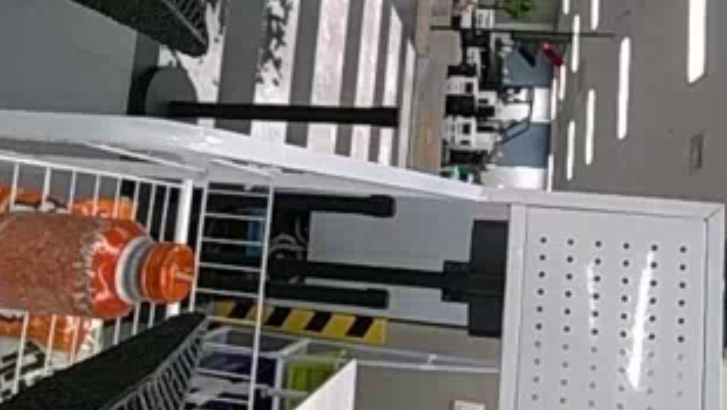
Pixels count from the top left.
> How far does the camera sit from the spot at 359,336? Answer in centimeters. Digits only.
220.7
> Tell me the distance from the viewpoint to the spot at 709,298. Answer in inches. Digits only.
16.9
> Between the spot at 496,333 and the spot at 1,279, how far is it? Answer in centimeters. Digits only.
132.2
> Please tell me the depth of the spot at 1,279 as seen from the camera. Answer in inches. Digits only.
12.9
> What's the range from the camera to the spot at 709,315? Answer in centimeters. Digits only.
42.9
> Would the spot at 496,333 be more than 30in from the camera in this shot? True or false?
True.
